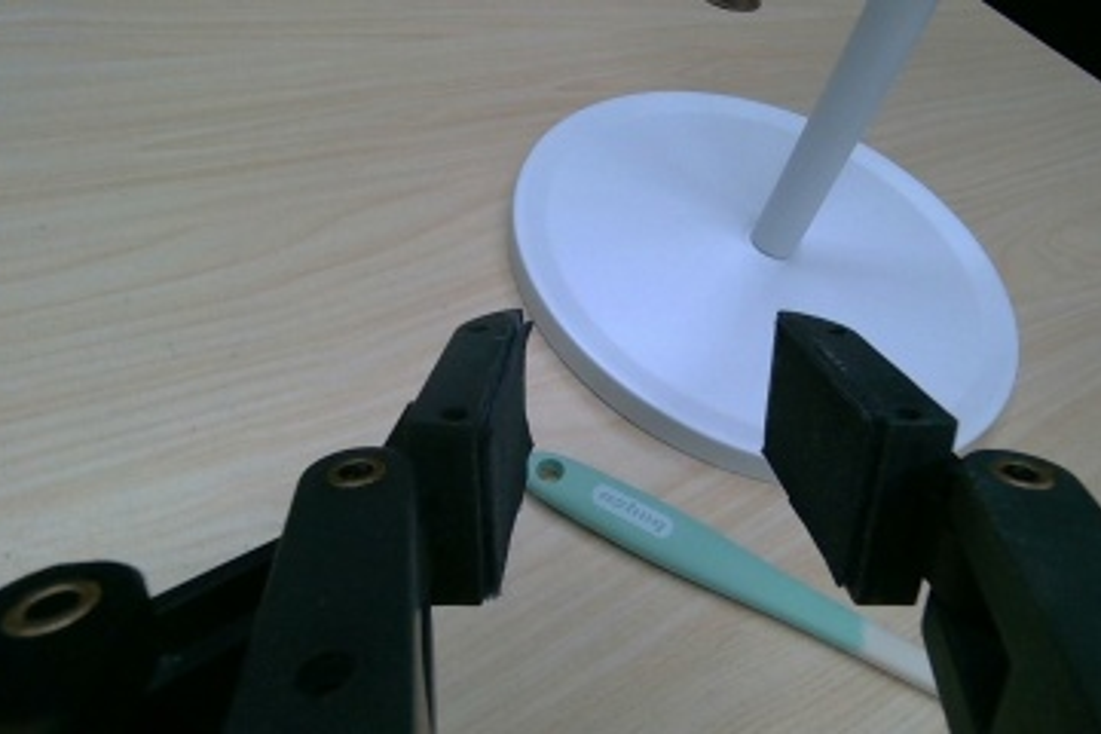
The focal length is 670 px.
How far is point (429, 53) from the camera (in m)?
0.32
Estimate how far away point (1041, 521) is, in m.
0.07
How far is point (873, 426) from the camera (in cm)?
7.9
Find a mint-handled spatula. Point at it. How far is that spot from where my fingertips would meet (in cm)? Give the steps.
Where the fingertips would meet: at (664, 379), depth ≈ 11.2 cm
Mint-handled spatula: at (607, 506), depth ≈ 18.7 cm
Forward = object depth - fingertip depth = 18.7 - 11.2 = 7.5 cm
Right of the fingertips ≈ -0.9 cm
Down from the fingertips ≈ 3.7 cm
Total distance = √(forward² + right² + down²) = √(7.5² + (-0.9)² + 3.7²) = 8.4 cm
